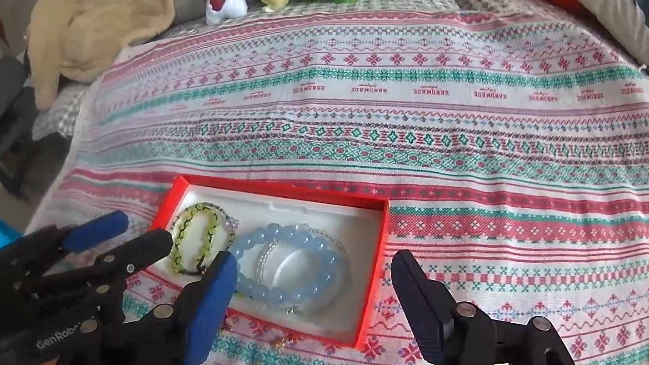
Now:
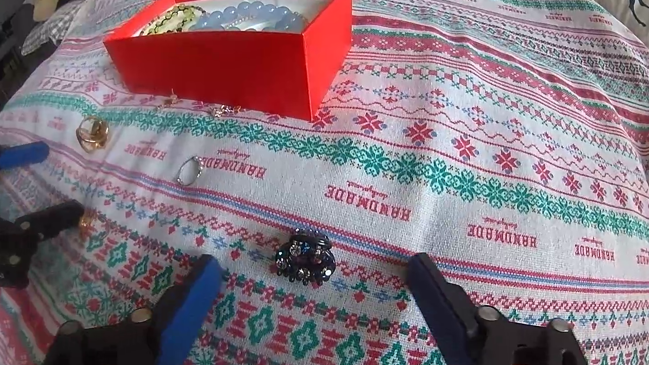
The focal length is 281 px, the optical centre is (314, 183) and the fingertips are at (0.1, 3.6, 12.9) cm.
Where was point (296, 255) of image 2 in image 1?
out of view
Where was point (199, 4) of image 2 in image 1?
[217, 199]
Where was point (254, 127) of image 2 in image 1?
[317, 364]
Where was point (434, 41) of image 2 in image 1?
[472, 219]
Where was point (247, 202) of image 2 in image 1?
out of view
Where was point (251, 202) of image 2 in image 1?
out of view
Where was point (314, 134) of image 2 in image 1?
out of view
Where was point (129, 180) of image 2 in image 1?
out of view
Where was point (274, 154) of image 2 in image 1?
out of view
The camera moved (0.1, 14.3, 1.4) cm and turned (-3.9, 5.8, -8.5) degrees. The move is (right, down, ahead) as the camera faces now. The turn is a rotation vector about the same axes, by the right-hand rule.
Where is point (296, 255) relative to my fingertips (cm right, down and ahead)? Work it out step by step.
Same point in image 1: out of view, so can't triangulate
Depth by eye ≈ 10.8 cm
Right of the camera = (x - centre x) × depth / focal length = (296 - 314) × 10.8 / 281 = -0.7 cm
Down from the camera = (y - centre y) × depth / focal length = (255 - 183) × 10.8 / 281 = 2.8 cm
From the fingertips = (right, down, depth) - fingertips = (-0.7, 2.8, 10.8) - (0.1, 3.6, 12.9) = (-0.8, -0.8, -2.1) cm
Would the fingertips close on that exact spot? maybe
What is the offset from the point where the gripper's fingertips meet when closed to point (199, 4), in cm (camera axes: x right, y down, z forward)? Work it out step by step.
Same point in image 1: (217, 199)
Lens distortion: too large to triangulate
Depth by eye ≈ 19.7 cm
Right of the camera ≈ -10.2 cm
Down from the camera ≈ -15.9 cm
From the fingertips = (right, down, depth) - fingertips = (-10.2, -15.9, 19.7) - (0.1, 3.6, 12.9) = (-10.3, -19.5, 6.8) cm
Would the fingertips close on that exact spot? no
